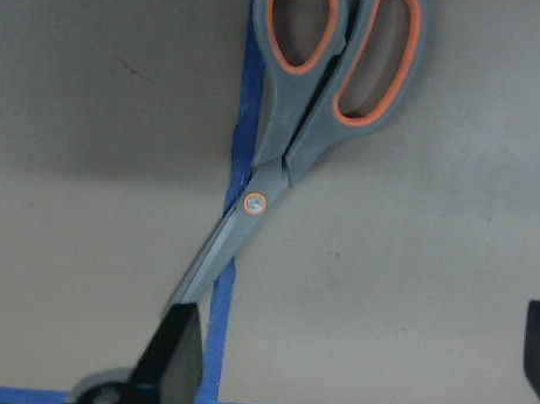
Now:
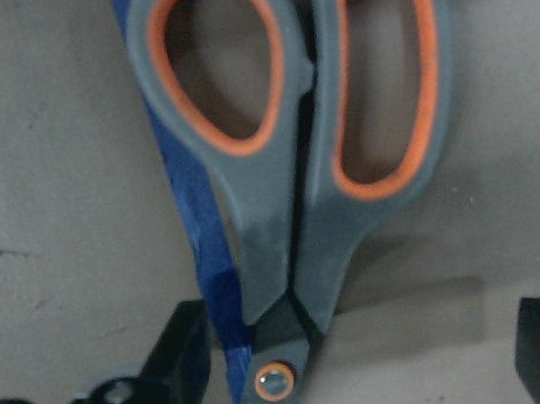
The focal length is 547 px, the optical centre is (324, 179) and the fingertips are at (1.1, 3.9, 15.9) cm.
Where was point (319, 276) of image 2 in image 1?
[303, 154]
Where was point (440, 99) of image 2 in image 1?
[402, 88]
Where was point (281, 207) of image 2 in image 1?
[298, 109]
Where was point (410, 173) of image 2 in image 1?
[370, 120]
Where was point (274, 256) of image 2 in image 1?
[284, 133]
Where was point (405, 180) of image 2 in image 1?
[366, 122]
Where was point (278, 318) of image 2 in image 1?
[271, 167]
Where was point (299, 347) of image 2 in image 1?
[275, 188]
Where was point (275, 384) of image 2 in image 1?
[254, 205]
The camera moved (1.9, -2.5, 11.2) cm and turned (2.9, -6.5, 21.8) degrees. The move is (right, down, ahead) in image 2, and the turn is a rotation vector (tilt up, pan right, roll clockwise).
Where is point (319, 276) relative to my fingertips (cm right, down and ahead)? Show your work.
Match in image 1: (303, 154)
Lens distortion: small
Without the rotation = (303, 154) rotated by (-2.9, 6.5, -21.8) degrees = (361, 179)
Shift in y = 179 - 276 = -97 px
Pixels from centre = 179 - 179 = 0 px
Depth = (focal length * move down - pixels from centre * move ahead) / shift = (547 * (-2.5) - 0 * 11.2) / (-97) = (-1367.5 - 0) / (-97) = -1367.5 / (-97) = 14.1 cm
Right of the camera = (x - centre x) * depth / focal length = (319 - 324) * 14.1 / 547 = -0.1 cm
Down from the camera = (y - centre y) * depth / focal length = (276 - 179) * 14.1 / 547 = 2.5 cm
From the fingertips = (right, down, depth) - fingertips = (-0.1, 2.5, 14.1) - (1.1, 3.9, 15.9) = (-1.2, -1.4, -1.8) cm
Between the fingers? maybe
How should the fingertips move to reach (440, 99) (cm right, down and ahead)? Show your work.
Match in image 1: (402, 88)
Lens distortion: small
Without the rotation = (402, 88) rotated by (-2.9, 6.5, -21.8) degrees = (429, 80)
Shift in y = 80 - 99 = -19 px
Pixels from centre = 80 - 179 = -99 px
Depth = (focal length * move down - pixels from centre * move ahead) / shift = (547 * (-2.5) - (-99) * 11.2) / (-19) = (-1367.5 - (-1108.8)) / (-19) = -258.7 / (-19) = 13.6 cm
Right of the camera = (x - centre x) * depth / focal length = (440 - 324) * 13.6 / 547 = 2.9 cm
Down from the camera = (y - centre y) * depth / focal length = (99 - 179) * 13.6 / 547 = -2.0 cm
From the fingertips = (right, down, depth) - fingertips = (2.9, -2.0, 13.6) - (1.1, 3.9, 15.9) = (1.8, -5.9, -2.3) cm
Between the fingers? no
